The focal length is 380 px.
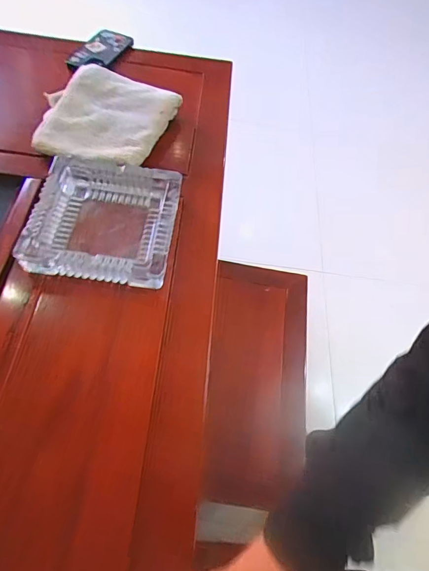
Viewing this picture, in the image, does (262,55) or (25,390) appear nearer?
(25,390)

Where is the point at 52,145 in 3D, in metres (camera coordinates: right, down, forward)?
(-0.246, -0.212, 0.574)

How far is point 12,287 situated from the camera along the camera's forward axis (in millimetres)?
455

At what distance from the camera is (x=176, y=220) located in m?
0.522

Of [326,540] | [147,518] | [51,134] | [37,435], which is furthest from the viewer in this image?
[326,540]

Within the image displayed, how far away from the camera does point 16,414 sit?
1.425 feet

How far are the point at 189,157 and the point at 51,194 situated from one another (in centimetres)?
24.7

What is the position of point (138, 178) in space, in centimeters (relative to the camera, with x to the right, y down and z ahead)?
(-10.8, -15.2, 53.9)

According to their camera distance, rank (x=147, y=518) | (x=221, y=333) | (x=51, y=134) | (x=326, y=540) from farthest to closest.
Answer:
(x=221, y=333) > (x=326, y=540) > (x=51, y=134) > (x=147, y=518)

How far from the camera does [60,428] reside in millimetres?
447

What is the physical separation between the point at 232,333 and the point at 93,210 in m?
0.433

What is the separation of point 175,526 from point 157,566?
0.049 m

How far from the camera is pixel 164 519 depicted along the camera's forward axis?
499mm

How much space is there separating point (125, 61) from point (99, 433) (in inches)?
28.38

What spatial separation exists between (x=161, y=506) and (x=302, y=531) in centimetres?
29.3

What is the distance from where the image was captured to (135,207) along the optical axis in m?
0.546

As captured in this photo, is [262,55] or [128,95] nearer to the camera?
[262,55]

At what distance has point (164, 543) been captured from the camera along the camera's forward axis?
483mm

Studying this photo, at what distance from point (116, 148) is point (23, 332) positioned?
0.302 m

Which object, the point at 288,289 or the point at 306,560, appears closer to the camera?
the point at 306,560

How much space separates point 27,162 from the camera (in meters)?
0.594

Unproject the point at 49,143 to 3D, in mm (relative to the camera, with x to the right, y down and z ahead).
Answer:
(-251, -217, 575)

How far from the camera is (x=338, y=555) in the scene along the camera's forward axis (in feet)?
2.057
